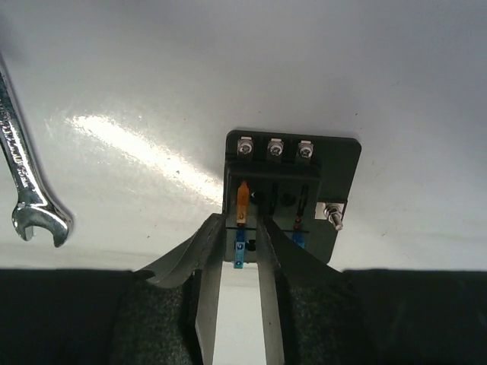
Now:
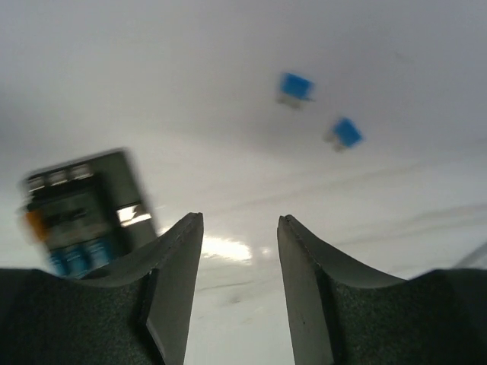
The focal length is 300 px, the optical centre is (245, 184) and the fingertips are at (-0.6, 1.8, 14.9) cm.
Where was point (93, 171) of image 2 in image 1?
[315, 154]
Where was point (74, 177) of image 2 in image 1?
[290, 152]
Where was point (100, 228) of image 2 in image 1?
[300, 221]
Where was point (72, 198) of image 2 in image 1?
[285, 179]
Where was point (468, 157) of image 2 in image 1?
out of view
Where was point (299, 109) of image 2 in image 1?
out of view
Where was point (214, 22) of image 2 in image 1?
out of view
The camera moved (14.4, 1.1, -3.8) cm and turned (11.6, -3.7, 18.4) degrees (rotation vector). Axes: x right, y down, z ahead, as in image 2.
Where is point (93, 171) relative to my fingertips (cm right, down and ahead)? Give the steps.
In image 1: (315, 154)
Lens distortion: small
With the camera's turn undone = (315, 154) rotated by (-11.6, 3.7, -18.4) degrees = (331, 190)
Parallax in x = 331 - 93 = 238 px
Pixels from centre = 331 - 245 = 86 px
Depth = (focal length · move right - pixels from centre · move ahead) / parallax = (300 · 14.4 - 86 · (-3.8)) / 238 = (4320 - (-326.8)) / 238 = 4646.8 / 238 = 19.5 cm
Right of the camera = (x - centre x) · depth / focal length = (93 - 245) · 19.5 / 300 = -9.9 cm
Down from the camera = (y - centre y) · depth / focal length = (171 - 184) · 19.5 / 300 = -0.8 cm
From the fingertips = (right, down, depth) - fingertips = (-9.9, -0.8, 19.5) - (-0.6, 1.8, 14.9) = (-9.3, -2.6, 4.6) cm
Between the fingers? no
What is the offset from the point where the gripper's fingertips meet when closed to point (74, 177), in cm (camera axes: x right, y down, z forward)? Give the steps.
In image 1: (290, 152)
Lens distortion: small
With the camera's turn undone = (290, 152) rotated by (-11.6, 3.7, -18.4) degrees = (307, 196)
Parallax in x = 307 - 74 = 233 px
Pixels from centre = 307 - 245 = 62 px
Depth = (focal length · move right - pixels from centre · move ahead) / parallax = (300 · 14.4 - 62 · (-3.8)) / 233 = (4320 - (-235.6)) / 233 = 4555.6 / 233 = 19.6 cm
Right of the camera = (x - centre x) · depth / focal length = (74 - 245) · 19.6 / 300 = -11.2 cm
Down from the camera = (y - centre y) · depth / focal length = (177 - 184) · 19.6 / 300 = -0.5 cm
From the fingertips = (right, down, depth) - fingertips = (-11.2, -0.5, 19.6) - (-0.6, 1.8, 14.9) = (-10.6, -2.3, 4.7) cm
Between the fingers? no
